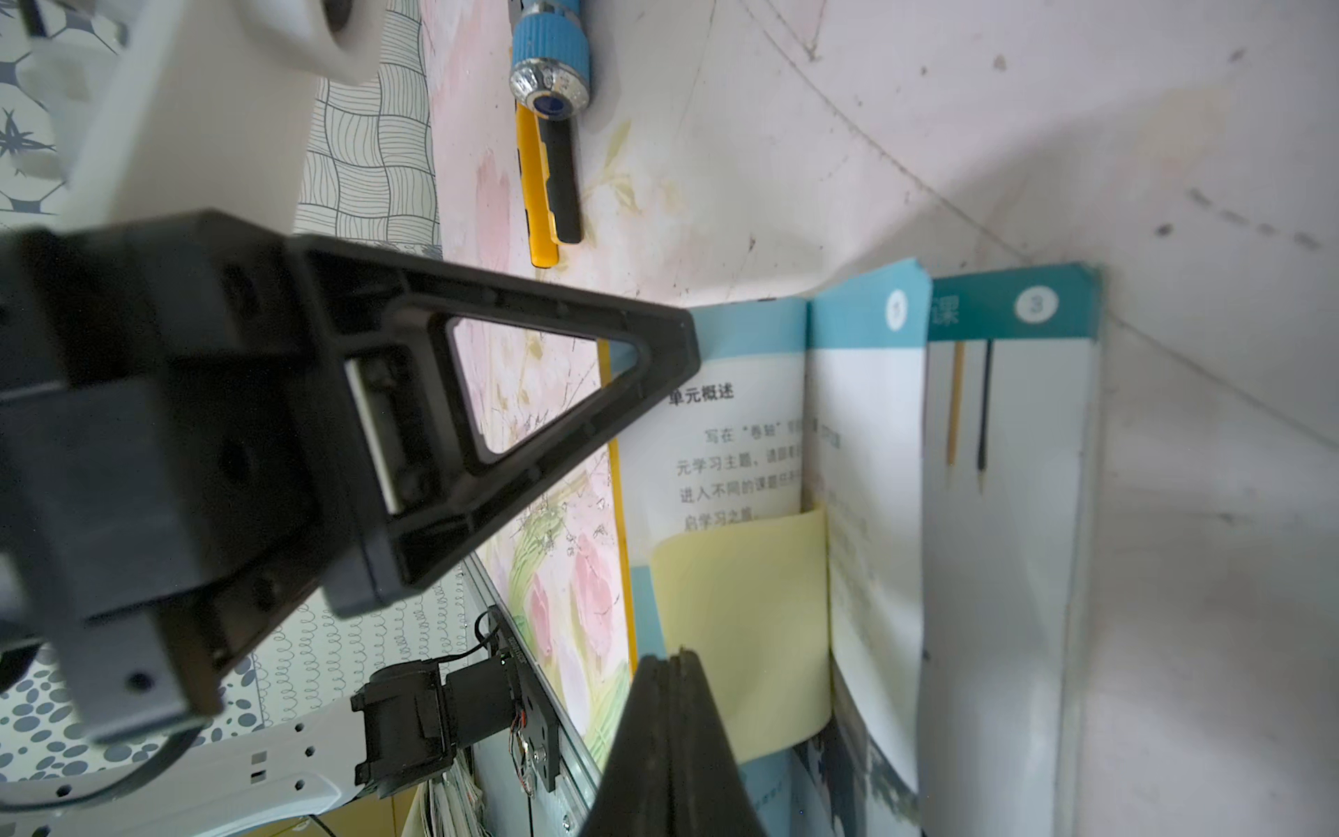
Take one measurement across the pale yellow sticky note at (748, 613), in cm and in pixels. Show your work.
Actual size ≈ 6.0 cm
Edge pixels: (734, 525), (771, 751)
Apparent size = √((771 − 734)² + (751 − 525)²) = 229 px
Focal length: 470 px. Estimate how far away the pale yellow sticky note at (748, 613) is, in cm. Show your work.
Depth = focal length × actual size ÷ apparent size = 470 × 6.0 ÷ 229 = 12.3 cm
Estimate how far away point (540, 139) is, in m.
0.258
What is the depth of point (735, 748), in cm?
12.3
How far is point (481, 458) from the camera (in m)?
0.109
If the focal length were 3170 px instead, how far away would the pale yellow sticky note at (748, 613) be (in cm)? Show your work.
Depth = focal length × actual size ÷ apparent size = 3170 × 6.0 ÷ 229 = 83.1 cm
